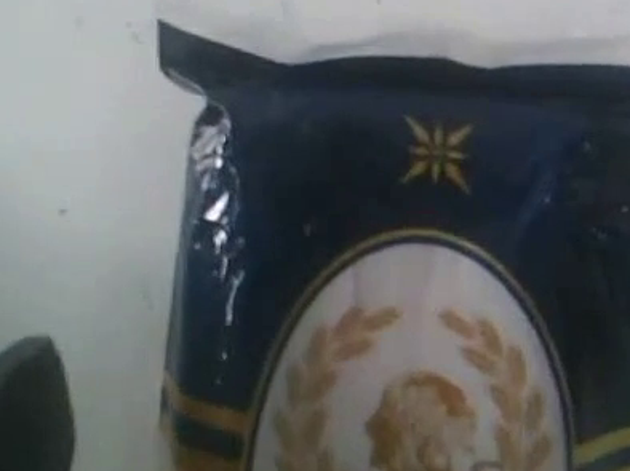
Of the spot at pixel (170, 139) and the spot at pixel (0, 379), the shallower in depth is the spot at pixel (0, 379).
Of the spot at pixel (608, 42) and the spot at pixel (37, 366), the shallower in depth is the spot at pixel (37, 366).
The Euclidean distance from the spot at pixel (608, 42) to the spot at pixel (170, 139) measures 8.9 centimetres.
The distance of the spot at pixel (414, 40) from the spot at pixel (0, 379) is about 9.6 centimetres.
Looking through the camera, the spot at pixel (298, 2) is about 15.4 centimetres away.
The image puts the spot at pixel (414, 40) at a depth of 15.3 centimetres.
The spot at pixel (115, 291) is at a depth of 15.4 centimetres.
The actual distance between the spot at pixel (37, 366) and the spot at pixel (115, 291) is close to 4.2 centimetres.
